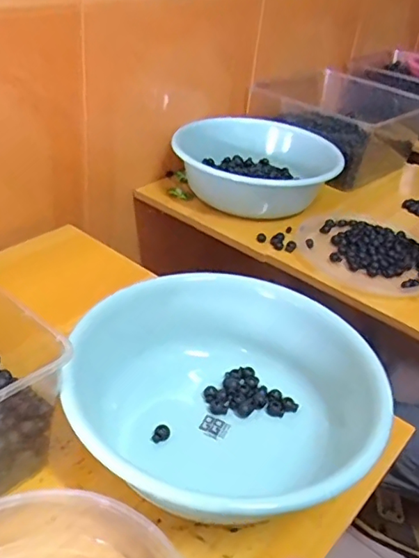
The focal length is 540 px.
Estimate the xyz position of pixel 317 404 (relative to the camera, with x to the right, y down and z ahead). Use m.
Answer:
(0.117, 0.136, 0.594)

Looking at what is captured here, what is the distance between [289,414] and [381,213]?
0.600m

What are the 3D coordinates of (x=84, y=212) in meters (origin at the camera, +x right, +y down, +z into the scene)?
(-0.210, -0.111, 0.911)

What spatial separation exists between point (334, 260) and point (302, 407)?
12.74 inches

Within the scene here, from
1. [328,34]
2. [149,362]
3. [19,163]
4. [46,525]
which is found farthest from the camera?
[328,34]

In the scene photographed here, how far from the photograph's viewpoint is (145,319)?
1.883 ft

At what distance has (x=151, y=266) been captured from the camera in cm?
106.5

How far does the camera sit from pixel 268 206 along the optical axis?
36.29 inches

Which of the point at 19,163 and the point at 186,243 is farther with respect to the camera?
the point at 186,243

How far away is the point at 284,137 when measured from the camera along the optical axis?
1054mm

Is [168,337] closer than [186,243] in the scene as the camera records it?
Yes

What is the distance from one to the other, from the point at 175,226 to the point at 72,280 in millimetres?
327

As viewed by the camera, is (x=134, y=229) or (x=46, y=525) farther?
(x=134, y=229)

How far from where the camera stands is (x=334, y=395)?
59.1 cm

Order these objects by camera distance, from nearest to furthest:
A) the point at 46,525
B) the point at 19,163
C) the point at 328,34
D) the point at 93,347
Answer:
the point at 46,525 < the point at 93,347 < the point at 19,163 < the point at 328,34

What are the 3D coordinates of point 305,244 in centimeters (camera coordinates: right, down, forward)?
(15.4, -5.5, 87.9)

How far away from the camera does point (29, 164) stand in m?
0.804

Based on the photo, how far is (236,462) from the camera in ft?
1.778

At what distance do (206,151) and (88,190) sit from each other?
0.914ft

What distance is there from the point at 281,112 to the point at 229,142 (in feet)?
0.514

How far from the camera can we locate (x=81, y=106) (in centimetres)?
82.9

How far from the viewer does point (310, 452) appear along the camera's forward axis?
0.566 meters

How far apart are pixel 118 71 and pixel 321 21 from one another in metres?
0.560
